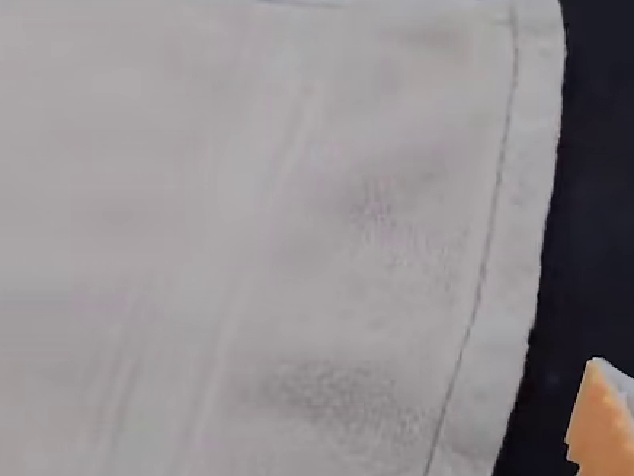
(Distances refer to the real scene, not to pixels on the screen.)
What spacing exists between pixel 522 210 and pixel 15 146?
5.97 inches

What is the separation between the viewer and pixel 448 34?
218mm

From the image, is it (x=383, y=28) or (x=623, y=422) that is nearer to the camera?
(x=623, y=422)

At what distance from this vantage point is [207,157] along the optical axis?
0.216m

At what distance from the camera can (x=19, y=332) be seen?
20.4 cm

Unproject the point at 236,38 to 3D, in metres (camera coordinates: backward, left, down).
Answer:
(-0.233, 0.024, -0.060)

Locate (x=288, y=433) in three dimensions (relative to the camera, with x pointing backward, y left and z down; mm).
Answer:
(-178, 6, 44)

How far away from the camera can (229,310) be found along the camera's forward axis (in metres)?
0.194

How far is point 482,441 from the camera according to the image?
168mm

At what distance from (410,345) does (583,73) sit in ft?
0.298

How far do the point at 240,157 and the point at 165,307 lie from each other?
1.79 inches

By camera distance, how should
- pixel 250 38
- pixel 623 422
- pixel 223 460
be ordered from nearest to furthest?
1. pixel 623 422
2. pixel 223 460
3. pixel 250 38

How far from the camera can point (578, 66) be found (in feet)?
0.677

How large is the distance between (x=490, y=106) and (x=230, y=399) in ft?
0.329

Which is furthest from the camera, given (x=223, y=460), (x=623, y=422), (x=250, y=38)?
(x=250, y=38)

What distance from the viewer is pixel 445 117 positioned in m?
0.206

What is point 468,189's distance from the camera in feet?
0.642

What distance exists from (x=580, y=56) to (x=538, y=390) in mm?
96

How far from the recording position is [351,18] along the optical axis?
228mm

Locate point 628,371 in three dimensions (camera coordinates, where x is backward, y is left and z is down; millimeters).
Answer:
(-168, -72, 30)

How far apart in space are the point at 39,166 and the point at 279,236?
3.18 inches

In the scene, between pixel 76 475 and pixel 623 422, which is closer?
pixel 623 422

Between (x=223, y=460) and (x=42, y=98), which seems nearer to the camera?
(x=223, y=460)
